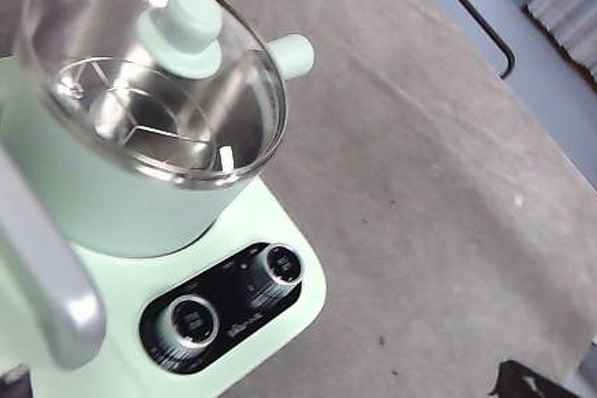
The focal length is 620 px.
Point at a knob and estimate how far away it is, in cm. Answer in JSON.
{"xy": [187, 328], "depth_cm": 35.4}
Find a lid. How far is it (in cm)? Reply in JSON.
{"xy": [144, 63], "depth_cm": 35.2}
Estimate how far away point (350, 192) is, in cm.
60.5
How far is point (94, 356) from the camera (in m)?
0.298
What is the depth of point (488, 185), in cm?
73.4
